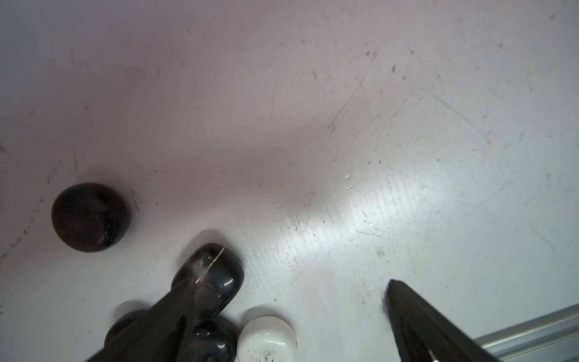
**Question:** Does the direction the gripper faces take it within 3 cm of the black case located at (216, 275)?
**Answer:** no

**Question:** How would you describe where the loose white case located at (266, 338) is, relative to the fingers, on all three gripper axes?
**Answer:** 2 cm to the left, 8 cm down, 2 cm forward

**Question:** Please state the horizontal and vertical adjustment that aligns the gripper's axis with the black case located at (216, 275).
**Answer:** 5 cm to the left, 4 cm down

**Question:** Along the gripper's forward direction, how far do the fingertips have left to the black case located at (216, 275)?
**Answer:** 4 cm

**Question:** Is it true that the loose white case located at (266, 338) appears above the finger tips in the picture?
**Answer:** no

